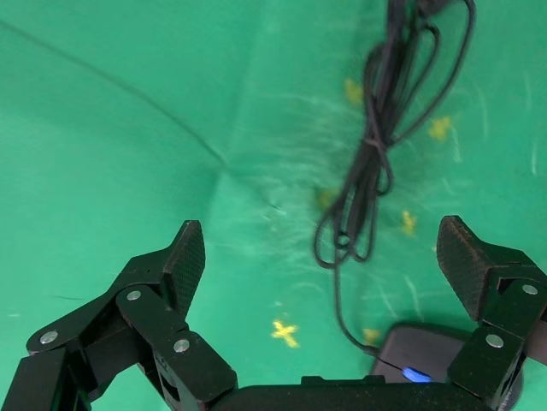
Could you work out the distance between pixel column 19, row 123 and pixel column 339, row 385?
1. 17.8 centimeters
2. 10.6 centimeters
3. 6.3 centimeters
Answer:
1
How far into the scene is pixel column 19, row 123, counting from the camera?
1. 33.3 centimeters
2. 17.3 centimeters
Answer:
2
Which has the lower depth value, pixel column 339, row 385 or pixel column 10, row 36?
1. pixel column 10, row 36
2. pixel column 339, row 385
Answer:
2
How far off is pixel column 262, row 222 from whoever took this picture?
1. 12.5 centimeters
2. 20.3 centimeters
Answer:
2
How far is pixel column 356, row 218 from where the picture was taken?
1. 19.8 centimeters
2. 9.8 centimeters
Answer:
1
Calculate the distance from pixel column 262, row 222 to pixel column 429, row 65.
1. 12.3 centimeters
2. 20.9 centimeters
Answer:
1
